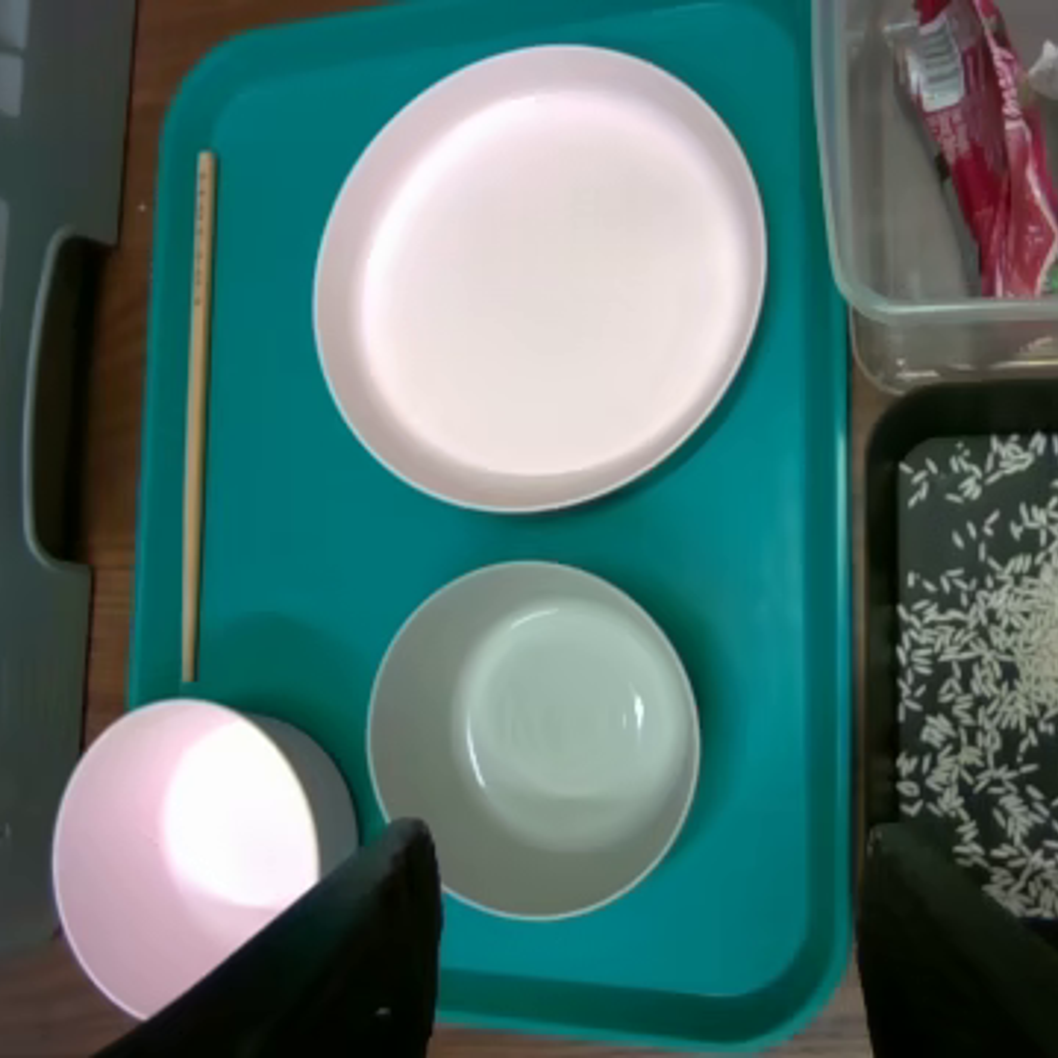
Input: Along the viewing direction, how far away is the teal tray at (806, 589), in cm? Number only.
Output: 35
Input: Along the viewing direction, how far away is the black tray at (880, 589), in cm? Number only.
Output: 34
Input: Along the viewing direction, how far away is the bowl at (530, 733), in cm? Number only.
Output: 37
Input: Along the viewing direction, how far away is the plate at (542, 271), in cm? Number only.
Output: 39
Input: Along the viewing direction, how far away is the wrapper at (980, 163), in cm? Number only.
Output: 33
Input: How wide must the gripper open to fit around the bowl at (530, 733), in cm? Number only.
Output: 12
